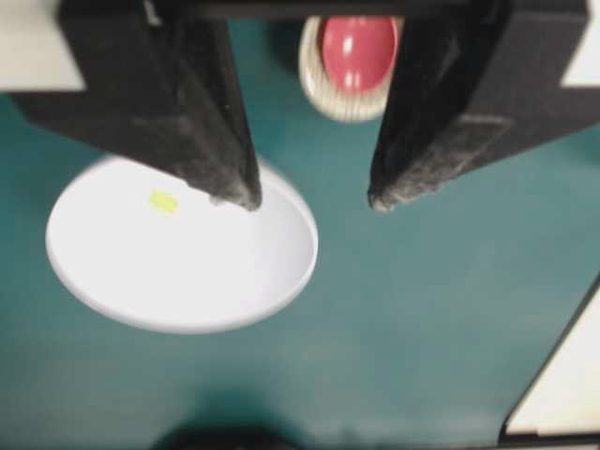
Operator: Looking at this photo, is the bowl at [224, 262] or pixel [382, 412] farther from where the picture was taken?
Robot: pixel [382, 412]
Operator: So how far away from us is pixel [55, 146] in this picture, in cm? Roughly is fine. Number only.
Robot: 37
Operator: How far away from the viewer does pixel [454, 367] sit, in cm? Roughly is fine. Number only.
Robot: 59
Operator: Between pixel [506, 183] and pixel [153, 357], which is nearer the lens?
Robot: pixel [506, 183]
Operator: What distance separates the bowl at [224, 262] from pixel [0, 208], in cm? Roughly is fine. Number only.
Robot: 15
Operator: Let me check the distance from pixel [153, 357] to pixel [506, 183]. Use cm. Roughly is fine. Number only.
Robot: 34
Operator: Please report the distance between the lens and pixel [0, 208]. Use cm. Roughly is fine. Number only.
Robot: 41
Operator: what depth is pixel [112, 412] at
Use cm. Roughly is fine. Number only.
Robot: 61
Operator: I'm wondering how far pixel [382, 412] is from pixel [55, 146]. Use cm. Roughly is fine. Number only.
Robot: 44
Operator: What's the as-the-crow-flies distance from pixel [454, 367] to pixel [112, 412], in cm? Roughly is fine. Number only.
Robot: 34
